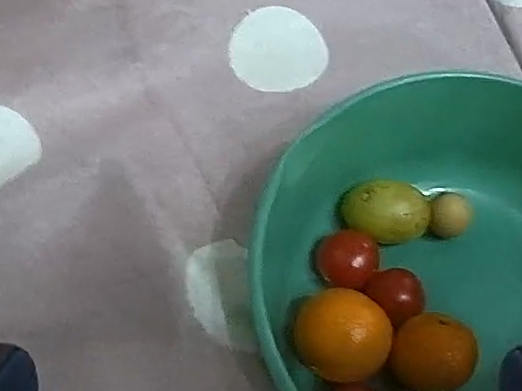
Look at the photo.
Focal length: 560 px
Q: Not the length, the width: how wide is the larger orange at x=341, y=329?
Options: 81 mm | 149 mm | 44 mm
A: 44 mm
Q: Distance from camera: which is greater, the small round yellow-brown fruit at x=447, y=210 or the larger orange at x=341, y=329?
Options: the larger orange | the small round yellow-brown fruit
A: the small round yellow-brown fruit
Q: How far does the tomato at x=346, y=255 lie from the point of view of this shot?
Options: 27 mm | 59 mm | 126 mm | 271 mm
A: 271 mm
